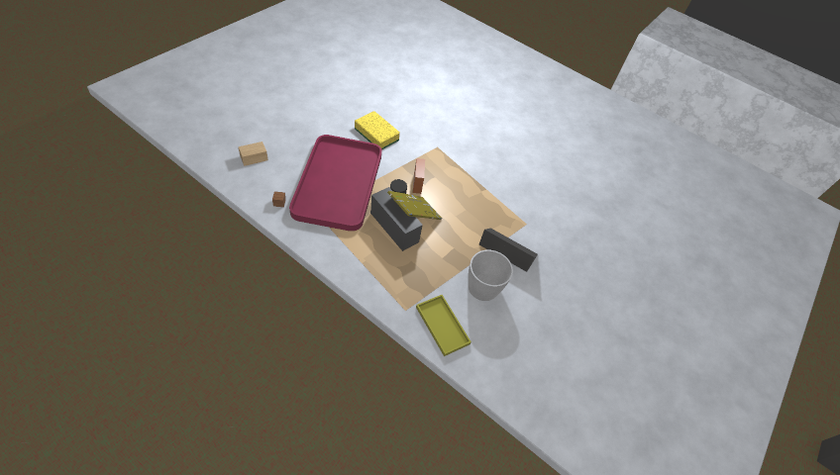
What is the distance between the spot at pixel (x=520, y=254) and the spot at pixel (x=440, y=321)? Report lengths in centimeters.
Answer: 24.2 cm
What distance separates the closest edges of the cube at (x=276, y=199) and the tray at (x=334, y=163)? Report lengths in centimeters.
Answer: 1.7 cm
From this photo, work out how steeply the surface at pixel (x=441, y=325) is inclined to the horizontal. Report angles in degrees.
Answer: 0 deg
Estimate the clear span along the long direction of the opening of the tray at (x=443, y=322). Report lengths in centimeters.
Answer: 11.6 cm
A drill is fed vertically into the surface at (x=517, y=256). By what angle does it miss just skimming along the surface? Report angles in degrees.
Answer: 0 deg
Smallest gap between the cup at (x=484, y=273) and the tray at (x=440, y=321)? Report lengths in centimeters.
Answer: 6.1 cm
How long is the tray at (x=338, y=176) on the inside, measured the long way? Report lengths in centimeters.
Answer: 27.1 cm
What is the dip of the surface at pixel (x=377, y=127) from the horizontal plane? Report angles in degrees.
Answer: 0 deg
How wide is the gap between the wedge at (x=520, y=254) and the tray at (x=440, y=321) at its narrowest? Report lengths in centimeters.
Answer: 17.6 cm
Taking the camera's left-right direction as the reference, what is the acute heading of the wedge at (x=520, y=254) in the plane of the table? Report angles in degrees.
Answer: 33 deg
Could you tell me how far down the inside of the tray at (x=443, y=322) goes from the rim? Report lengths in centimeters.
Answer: 0.9 cm
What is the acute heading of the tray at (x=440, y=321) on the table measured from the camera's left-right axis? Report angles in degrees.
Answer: 62 deg
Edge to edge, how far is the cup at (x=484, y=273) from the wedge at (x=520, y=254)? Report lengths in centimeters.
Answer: 5.3 cm
